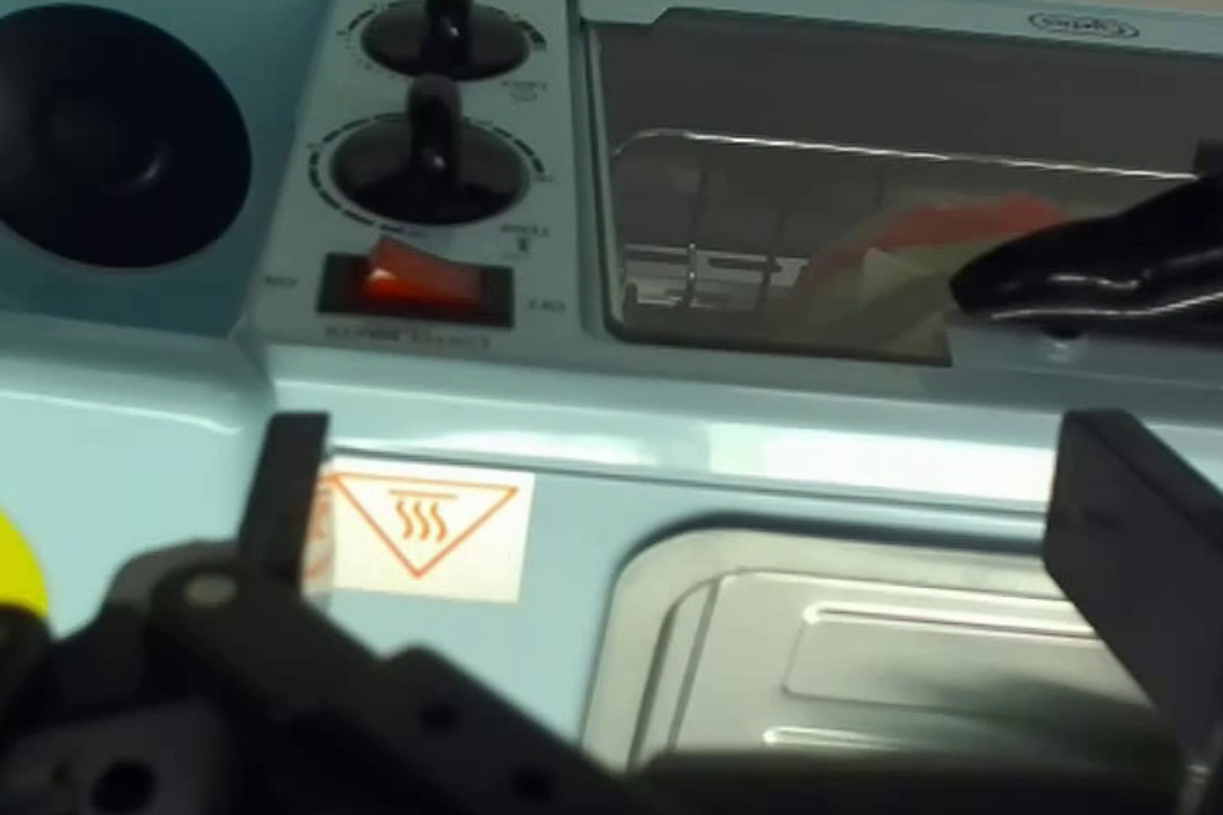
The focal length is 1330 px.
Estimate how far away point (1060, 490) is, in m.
0.159
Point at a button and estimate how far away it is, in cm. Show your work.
Pixel: (400, 285)
Endpoints: (324, 273), (512, 288)
Apparent span = √((512 − 324)² + (288 − 273)²) = 189 px
Real span ≈ 3.1 cm
Distance from the camera = focal length × real span / apparent span = 1330 × 3.1 / 189 = 21.8 cm
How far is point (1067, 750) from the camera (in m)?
0.236
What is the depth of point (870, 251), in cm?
26.2
